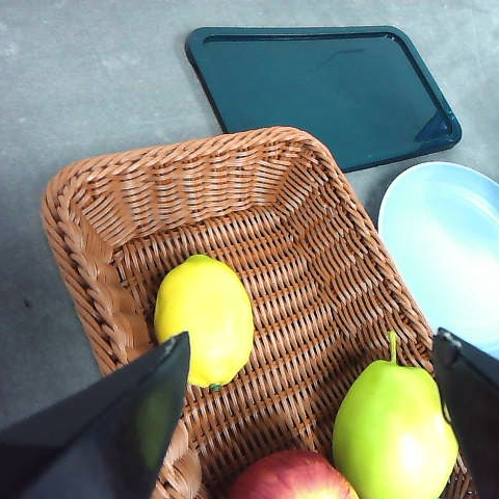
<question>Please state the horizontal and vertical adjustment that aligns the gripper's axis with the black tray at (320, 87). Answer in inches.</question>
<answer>Right 0.3 inches and up 2.3 inches</answer>
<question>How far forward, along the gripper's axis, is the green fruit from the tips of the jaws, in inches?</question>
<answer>~3.8 inches</answer>
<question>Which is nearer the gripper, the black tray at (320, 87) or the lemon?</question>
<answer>The lemon</answer>
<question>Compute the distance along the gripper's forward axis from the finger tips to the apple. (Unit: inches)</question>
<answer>~3.0 inches</answer>
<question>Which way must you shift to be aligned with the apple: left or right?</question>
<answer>Left</answer>
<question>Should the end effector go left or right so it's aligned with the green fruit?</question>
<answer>Right</answer>
